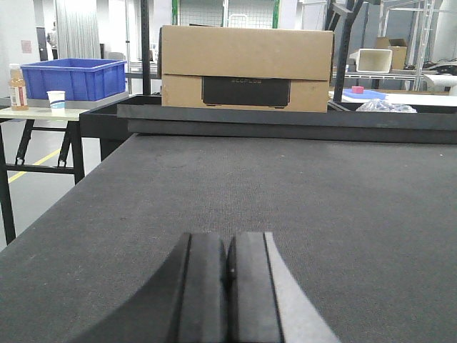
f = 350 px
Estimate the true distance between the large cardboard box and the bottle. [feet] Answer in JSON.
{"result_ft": 3.3}
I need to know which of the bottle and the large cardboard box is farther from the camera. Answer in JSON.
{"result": "bottle"}
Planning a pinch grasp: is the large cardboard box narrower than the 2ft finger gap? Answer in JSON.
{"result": true}
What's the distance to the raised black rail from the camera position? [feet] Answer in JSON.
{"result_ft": 3.1}
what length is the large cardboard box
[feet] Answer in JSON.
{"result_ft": 1.5}
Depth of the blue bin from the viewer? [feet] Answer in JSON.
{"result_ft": 4.7}
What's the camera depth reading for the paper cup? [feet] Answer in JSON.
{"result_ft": 4.5}
